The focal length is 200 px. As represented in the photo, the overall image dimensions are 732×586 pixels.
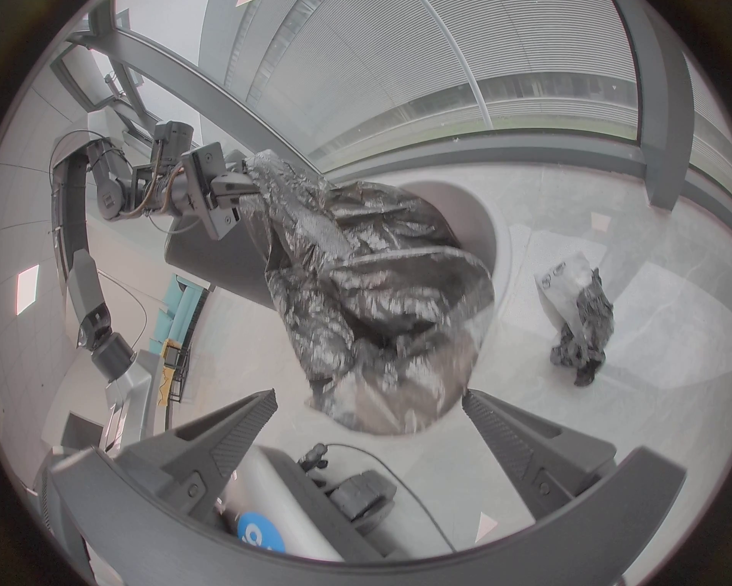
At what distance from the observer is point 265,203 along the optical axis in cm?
17.0

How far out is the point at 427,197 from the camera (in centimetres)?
20.7

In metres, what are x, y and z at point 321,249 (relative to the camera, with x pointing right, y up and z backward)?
(-0.039, 0.038, -0.170)

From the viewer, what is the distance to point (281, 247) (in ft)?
0.631

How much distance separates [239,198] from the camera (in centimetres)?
17.5

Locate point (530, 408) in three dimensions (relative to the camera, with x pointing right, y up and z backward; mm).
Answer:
(248, -173, -216)

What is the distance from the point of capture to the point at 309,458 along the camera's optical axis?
0.959ft

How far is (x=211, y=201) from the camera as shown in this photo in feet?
0.560

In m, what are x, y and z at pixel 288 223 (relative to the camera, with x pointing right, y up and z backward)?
(-0.073, 0.065, -0.172)

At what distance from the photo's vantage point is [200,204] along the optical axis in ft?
0.559

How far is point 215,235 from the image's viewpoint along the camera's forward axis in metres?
0.198

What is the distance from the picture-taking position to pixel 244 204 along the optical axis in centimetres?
17.5
